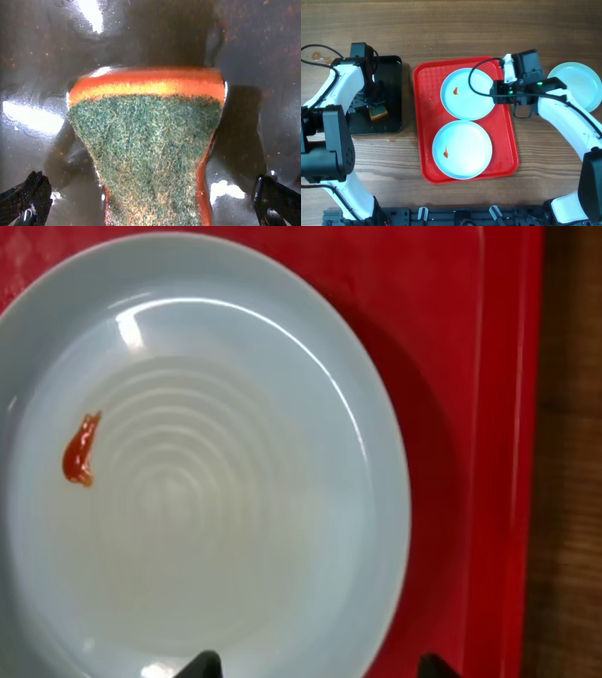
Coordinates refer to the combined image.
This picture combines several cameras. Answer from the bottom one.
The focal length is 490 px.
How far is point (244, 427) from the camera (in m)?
0.174
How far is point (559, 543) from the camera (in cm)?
14.8
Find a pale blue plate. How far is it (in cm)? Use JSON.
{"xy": [174, 469], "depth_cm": 18.3}
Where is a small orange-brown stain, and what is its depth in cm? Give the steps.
Position in the image: (80, 451)
Endpoints: (76, 483), (83, 417)
Span in pixels = √((83 − 76)² + (483 − 417)²) = 66 px
Physical span ≈ 2.7 cm
Depth = focal length × physical span / span in pixels = 490 × 2.7 / 66 = 20.0 cm
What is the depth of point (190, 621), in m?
0.181
